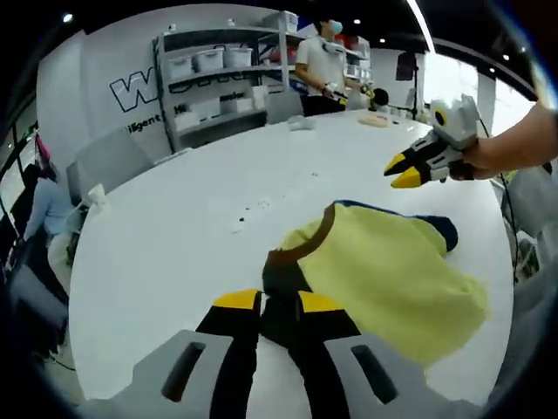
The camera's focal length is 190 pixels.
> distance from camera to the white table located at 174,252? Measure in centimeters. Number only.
28.4
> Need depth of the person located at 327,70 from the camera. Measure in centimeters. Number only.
108.9
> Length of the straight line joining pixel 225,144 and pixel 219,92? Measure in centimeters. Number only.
197.0
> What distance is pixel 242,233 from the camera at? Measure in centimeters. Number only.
31.4
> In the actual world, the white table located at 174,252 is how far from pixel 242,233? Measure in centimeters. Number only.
13.2
